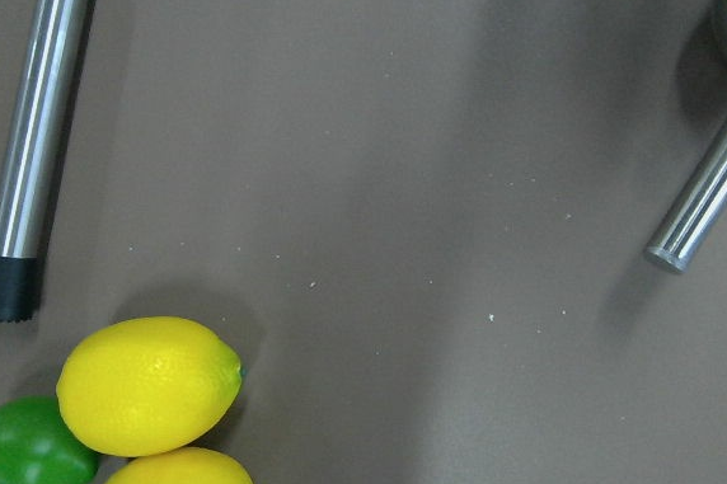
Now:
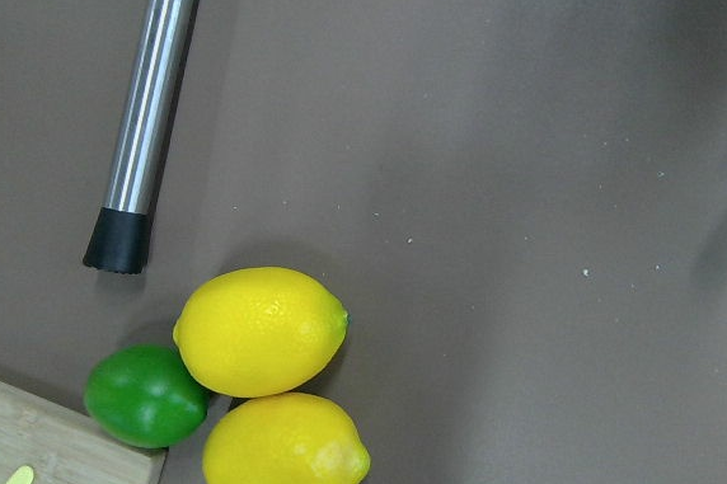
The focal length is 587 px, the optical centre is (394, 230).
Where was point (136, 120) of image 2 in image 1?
[20, 159]
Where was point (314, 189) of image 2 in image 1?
[213, 230]
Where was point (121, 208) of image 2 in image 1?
[5, 254]
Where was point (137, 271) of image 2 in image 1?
[27, 317]
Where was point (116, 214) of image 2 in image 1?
[0, 260]
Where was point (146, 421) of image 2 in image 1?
[31, 481]
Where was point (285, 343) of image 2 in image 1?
[169, 403]
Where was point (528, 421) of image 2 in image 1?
[433, 470]
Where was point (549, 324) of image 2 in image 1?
[455, 371]
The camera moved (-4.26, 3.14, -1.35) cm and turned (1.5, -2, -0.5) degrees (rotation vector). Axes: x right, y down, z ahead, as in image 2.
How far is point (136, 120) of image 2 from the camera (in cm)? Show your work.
Same point in image 1: (20, 159)
Lens distortion: small
With the camera's turn undone = (20, 159) rotated by (-1.5, 2, 0.5) degrees = (50, 173)
Parallax in x = 50 - 136 = -86 px
Pixels from centre = 50 - 394 = -344 px
Depth = (focal length × move right - pixels from centre × move ahead) / parallax = (587 × (-4.26) - (-344) × (-1.35)) / (-86) = (-2500.62 - 464.4) / (-86) = -2965.02 / (-86) = 34.5 cm
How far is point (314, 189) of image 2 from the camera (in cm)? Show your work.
Same point in image 1: (213, 230)
Lens distortion: small
With the camera's turn undone = (213, 230) rotated by (-1.5, 2, 0.5) degrees = (235, 244)
Parallax in x = 235 - 314 = -79 px
Pixels from centre = 235 - 394 = -159 px
Depth = (focal length × move right - pixels from centre × move ahead) / parallax = (587 × (-4.26) - (-159) × (-1.35)) / (-79) = (-2500.62 - 214.65) / (-79) = -2715.27 / (-79) = 34.4 cm
